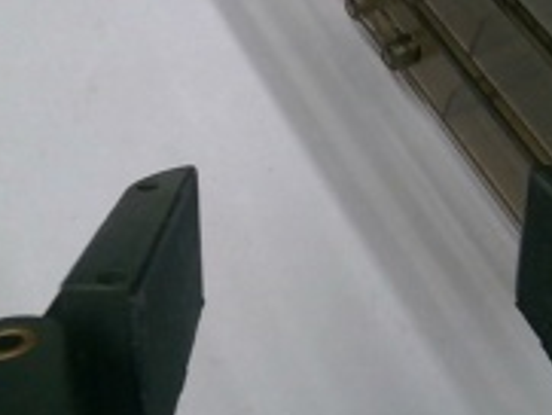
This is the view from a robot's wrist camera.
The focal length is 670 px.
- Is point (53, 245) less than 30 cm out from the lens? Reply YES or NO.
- YES
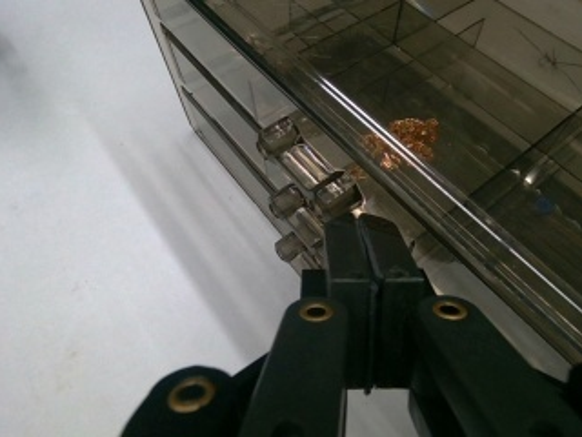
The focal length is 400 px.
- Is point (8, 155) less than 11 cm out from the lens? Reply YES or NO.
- NO
